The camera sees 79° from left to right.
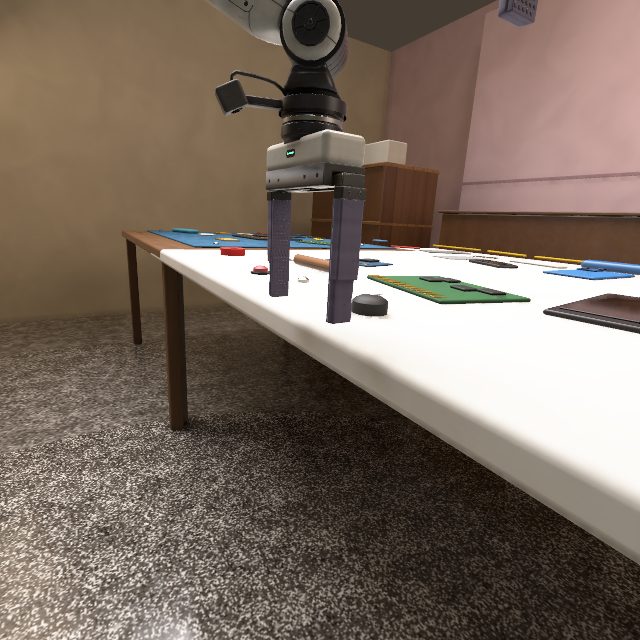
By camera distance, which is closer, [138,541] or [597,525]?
[597,525]

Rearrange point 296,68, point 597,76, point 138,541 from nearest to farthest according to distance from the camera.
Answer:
point 296,68
point 138,541
point 597,76

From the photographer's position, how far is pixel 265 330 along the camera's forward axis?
10.008 feet

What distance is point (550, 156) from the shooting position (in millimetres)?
2554

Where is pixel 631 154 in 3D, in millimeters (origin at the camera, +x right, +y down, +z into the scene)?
(1762, -936, 2185)

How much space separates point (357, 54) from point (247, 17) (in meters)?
4.226

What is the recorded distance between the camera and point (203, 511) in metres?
1.163

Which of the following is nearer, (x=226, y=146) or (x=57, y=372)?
(x=57, y=372)

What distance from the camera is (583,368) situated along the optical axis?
0.376m

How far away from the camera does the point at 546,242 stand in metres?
1.947

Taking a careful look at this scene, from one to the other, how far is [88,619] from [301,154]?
1054 millimetres

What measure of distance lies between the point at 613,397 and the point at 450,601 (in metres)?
0.868

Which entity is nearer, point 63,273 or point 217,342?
point 217,342

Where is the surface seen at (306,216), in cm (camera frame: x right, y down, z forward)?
(-13.9, -106.7, 398.4)

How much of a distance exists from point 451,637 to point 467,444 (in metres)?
0.835

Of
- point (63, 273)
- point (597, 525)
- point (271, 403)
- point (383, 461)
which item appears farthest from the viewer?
point (63, 273)

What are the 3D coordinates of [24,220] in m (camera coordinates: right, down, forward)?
(-2.149, -0.724, 2.810)

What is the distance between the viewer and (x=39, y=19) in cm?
259.7

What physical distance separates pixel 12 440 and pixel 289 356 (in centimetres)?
143.9

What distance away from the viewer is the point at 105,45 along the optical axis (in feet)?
9.219

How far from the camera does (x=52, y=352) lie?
2356mm

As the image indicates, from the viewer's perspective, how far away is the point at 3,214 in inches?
107.92

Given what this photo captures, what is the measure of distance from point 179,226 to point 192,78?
1.189m
